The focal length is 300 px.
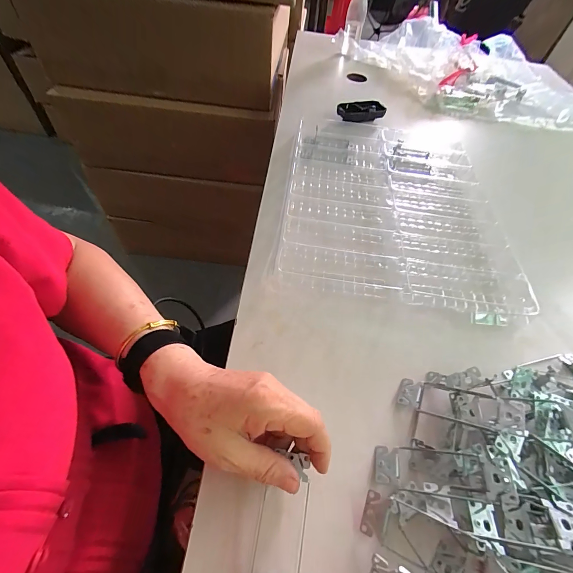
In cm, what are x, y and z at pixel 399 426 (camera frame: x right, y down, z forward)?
(11.5, 14.3, 30.5)

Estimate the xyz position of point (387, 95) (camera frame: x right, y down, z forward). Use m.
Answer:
(0.279, -0.529, 0.827)

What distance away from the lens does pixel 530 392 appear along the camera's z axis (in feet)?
0.986

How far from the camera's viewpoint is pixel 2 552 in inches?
6.32

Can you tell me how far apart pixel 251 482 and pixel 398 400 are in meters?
0.168

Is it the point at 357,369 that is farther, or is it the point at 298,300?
the point at 298,300

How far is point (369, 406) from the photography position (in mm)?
320

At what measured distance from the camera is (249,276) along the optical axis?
1.332 feet

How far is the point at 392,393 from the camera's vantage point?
0.326 metres

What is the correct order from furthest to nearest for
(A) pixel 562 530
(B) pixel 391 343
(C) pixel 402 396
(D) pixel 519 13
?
(D) pixel 519 13, (B) pixel 391 343, (C) pixel 402 396, (A) pixel 562 530

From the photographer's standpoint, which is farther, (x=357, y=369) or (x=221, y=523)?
(x=357, y=369)

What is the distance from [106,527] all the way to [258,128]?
0.871 m

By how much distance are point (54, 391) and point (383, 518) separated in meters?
0.274

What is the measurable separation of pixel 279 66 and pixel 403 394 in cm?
107.5

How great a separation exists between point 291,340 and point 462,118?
74.3cm

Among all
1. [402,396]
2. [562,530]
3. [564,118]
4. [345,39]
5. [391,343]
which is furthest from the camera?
[345,39]

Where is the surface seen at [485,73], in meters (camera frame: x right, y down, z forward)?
(0.574, -0.613, 0.861)

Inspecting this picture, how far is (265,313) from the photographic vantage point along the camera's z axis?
0.373 meters

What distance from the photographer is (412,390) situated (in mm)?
322

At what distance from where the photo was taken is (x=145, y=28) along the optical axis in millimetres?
767

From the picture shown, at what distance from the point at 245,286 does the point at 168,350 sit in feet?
0.499

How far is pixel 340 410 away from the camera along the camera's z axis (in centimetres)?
31.9

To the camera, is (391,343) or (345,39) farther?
(345,39)
